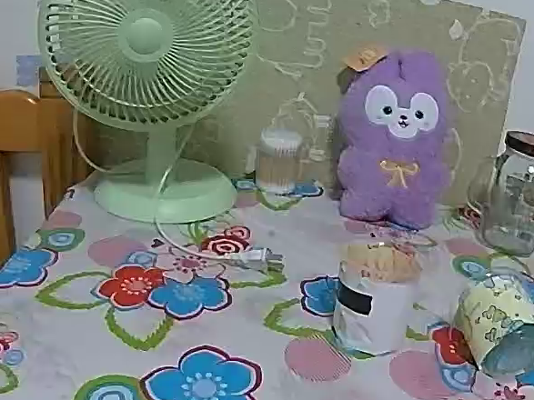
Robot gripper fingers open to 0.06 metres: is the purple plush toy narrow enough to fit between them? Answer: No.
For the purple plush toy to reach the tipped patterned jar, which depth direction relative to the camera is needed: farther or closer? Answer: closer
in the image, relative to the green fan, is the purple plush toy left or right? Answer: right
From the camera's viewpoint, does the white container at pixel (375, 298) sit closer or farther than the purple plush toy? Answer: closer
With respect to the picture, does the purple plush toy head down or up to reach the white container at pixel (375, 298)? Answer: down
